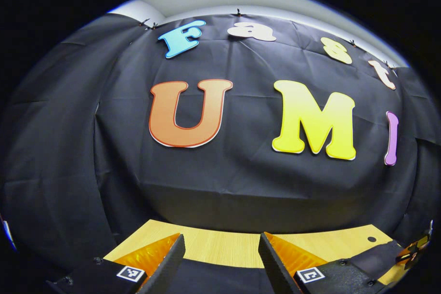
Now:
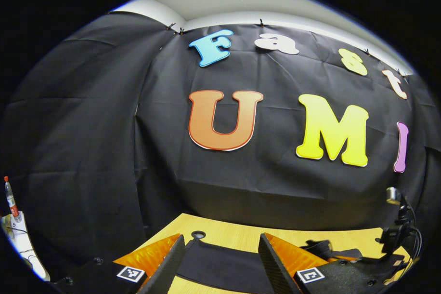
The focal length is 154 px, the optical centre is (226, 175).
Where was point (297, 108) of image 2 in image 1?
[272, 95]
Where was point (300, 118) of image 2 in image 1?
[276, 106]
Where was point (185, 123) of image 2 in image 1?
[146, 119]
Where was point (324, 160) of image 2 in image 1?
[306, 154]
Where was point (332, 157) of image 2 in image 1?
[316, 150]
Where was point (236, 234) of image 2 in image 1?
[209, 241]
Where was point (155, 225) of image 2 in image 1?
[125, 232]
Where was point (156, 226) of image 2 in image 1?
[125, 233]
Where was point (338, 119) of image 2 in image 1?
[321, 107]
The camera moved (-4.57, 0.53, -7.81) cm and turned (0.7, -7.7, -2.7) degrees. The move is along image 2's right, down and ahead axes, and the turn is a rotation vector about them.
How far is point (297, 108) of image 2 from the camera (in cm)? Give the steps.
Same point in image 1: (272, 95)
Lens distortion: too large to triangulate
Estimated depth: about 48.1 cm
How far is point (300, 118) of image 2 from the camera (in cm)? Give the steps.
Same point in image 1: (276, 106)
Lens distortion: too large to triangulate
Estimated depth: about 48.5 cm
